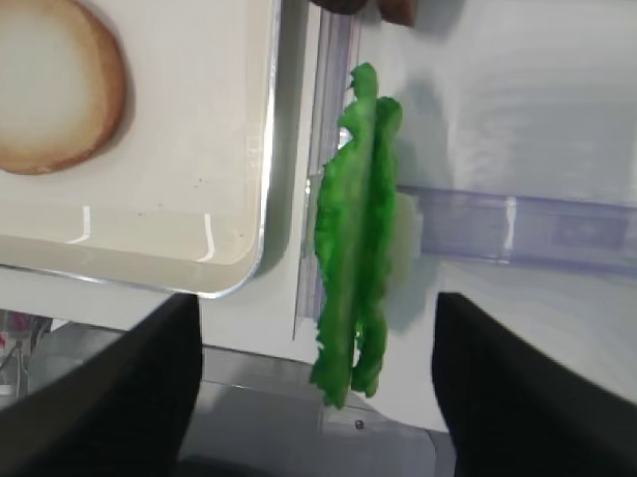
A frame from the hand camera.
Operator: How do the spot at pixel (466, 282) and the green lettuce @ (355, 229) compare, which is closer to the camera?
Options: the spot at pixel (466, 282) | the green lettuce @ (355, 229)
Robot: the green lettuce @ (355, 229)
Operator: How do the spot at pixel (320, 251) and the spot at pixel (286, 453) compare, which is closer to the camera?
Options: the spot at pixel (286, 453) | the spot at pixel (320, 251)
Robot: the spot at pixel (320, 251)
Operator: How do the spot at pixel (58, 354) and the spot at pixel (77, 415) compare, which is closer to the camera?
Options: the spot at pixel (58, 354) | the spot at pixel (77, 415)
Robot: the spot at pixel (77, 415)
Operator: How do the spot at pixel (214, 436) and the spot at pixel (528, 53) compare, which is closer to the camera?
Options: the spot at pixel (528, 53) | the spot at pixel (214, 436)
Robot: the spot at pixel (528, 53)
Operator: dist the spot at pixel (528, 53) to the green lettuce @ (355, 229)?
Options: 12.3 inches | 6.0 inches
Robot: 6.0 inches
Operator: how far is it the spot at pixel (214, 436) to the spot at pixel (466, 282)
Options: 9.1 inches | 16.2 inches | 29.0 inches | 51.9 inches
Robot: 16.2 inches
